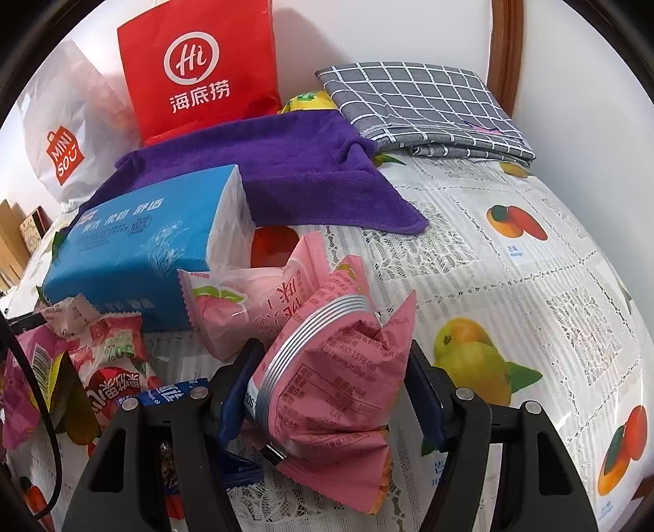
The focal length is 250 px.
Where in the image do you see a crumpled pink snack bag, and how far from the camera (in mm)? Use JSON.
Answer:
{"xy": [339, 401], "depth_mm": 71}

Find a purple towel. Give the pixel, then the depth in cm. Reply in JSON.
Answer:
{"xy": [286, 176], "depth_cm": 16.2}

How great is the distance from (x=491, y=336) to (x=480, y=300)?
0.084ft

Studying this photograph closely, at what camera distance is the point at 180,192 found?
0.117m

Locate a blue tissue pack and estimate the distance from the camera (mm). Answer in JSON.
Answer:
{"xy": [135, 237], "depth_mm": 96}

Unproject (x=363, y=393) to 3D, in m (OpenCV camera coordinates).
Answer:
(0.010, 0.036, 0.073)

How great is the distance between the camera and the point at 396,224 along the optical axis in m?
0.173

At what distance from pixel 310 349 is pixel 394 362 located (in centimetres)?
2.8

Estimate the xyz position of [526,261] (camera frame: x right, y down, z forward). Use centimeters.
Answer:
(15.7, -1.4, 16.0)

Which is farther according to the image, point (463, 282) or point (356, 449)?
point (463, 282)

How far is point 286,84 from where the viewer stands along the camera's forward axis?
0.355 m

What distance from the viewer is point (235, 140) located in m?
0.295

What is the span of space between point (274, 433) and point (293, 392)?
0.015 metres

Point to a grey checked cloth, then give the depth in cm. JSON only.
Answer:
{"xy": [421, 107], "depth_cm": 29.7}

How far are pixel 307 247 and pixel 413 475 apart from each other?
11.1 centimetres

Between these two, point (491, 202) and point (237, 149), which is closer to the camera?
point (491, 202)

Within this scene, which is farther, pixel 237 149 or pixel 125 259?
pixel 237 149

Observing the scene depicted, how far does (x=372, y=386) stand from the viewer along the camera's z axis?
74mm

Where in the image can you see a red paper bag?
(200,66)

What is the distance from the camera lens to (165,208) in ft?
0.354

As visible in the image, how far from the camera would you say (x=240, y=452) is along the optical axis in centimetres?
8.9

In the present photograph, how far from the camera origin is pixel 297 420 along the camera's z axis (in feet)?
0.216

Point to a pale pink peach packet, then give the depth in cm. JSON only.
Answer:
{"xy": [245, 311], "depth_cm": 9.1}
